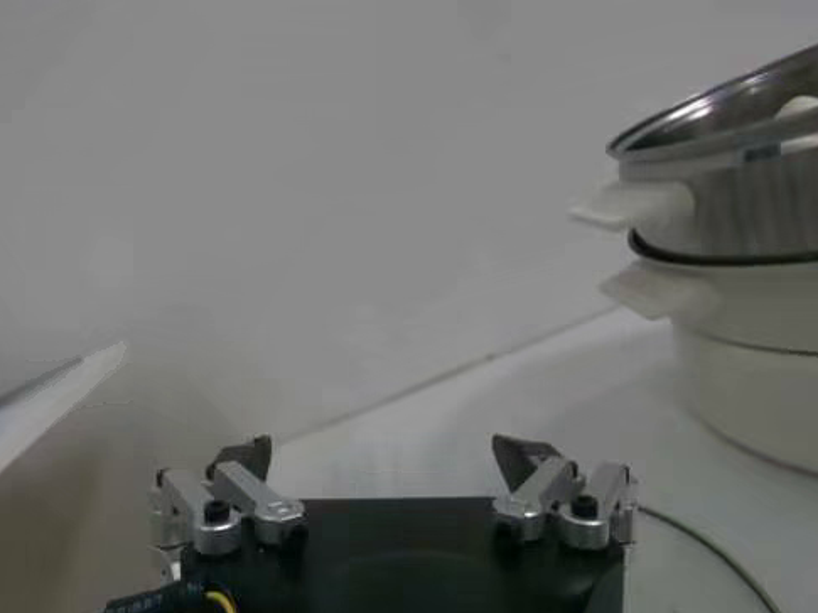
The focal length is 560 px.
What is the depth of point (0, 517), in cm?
75.3
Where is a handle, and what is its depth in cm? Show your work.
Position in the image: (628, 206)
Endpoints: (575, 206), (694, 206)
Size in pixels = 694 - 575 = 119 px
Physical size ≈ 7.3 cm
Depth = focal length · physical size / size in pixels = 560 · 7.3 / 119 = 34.4 cm
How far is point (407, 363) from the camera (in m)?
0.697
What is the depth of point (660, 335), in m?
0.569
